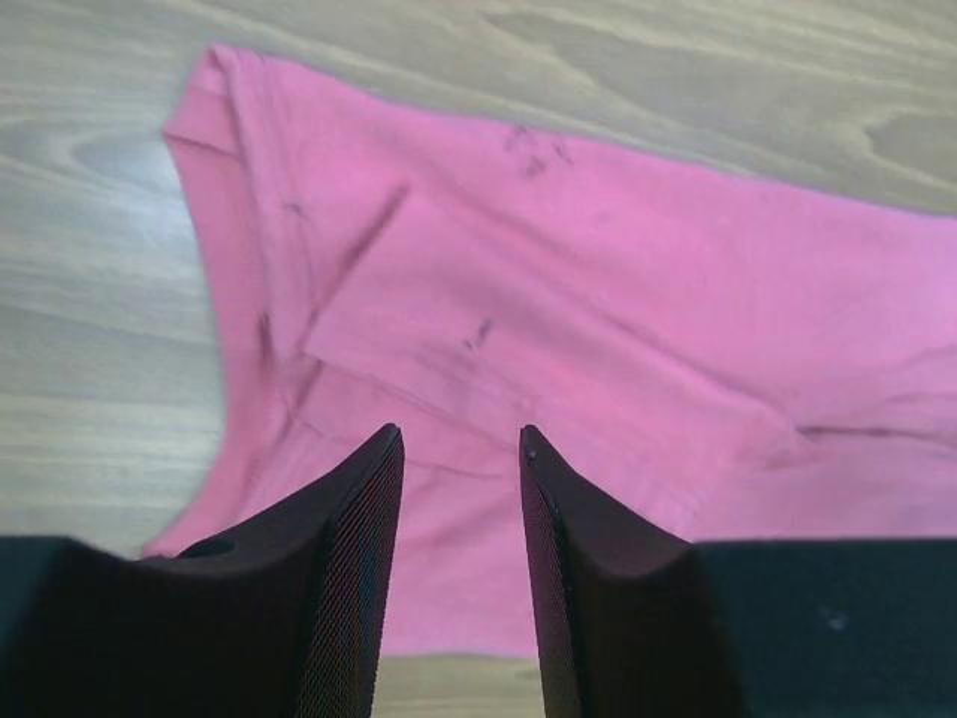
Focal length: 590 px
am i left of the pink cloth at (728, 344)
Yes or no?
yes
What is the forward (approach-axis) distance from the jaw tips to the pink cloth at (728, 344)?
103 mm or so.
